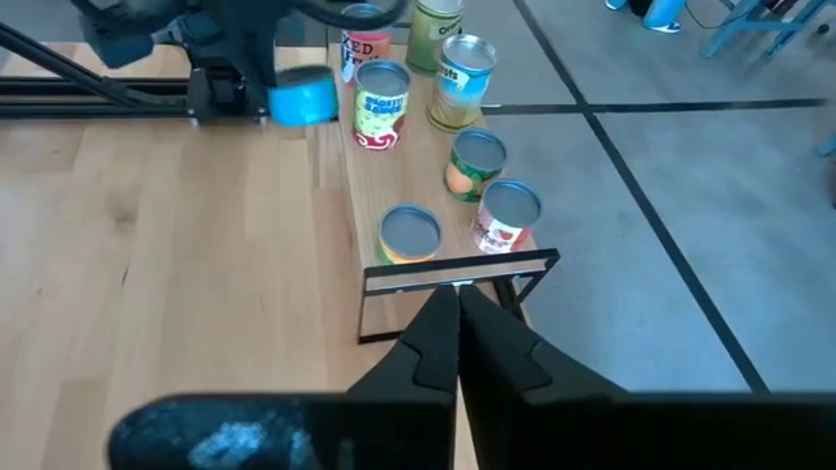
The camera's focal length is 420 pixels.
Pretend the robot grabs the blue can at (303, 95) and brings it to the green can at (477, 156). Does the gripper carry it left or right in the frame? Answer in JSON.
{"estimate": "right"}
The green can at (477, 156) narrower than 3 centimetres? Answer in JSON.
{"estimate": false}
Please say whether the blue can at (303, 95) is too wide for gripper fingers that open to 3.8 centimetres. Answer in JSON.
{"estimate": true}
